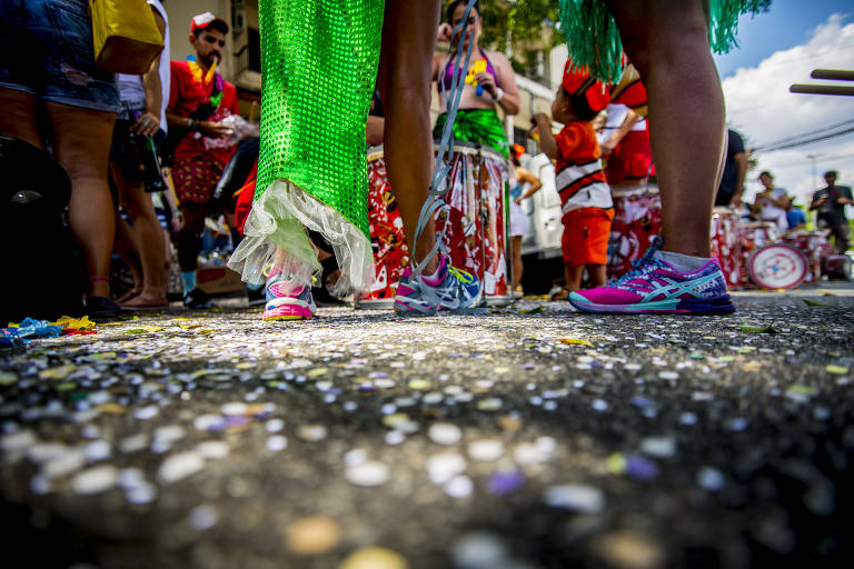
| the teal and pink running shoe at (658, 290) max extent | 0.29 metres |
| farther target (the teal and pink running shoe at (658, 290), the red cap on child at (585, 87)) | The red cap on child |
